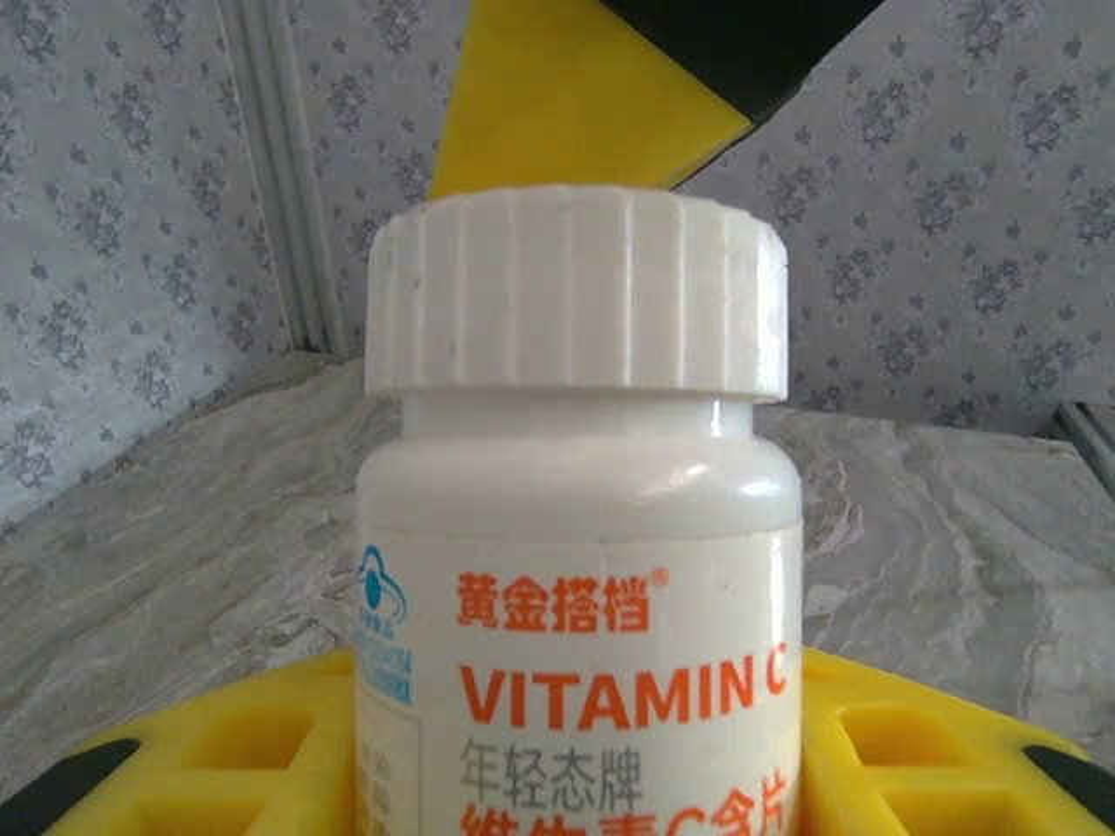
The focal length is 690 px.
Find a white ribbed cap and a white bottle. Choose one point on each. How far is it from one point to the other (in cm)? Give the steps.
White ribbed cap: at (547, 286), depth ~ 5.0 cm
White bottle: at (579, 521), depth ~ 4.9 cm
Gap across the image ~ 1.7 cm
Depth gap = 5.0 - 4.9 = 0.1 cm
Total distance = sqrt(gap across the image**2 + depth gap**2) = sqrt(1.7**2 + 0.1**2) = 1.7 cm
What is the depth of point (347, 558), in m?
0.423
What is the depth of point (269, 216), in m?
0.670
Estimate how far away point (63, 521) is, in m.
0.455
